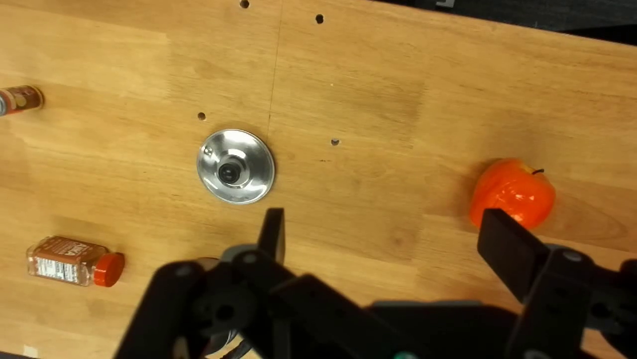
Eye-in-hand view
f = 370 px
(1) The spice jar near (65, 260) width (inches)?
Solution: 2 in.
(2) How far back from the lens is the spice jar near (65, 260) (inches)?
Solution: 18 in.
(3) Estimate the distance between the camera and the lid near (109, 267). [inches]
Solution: 19 in.
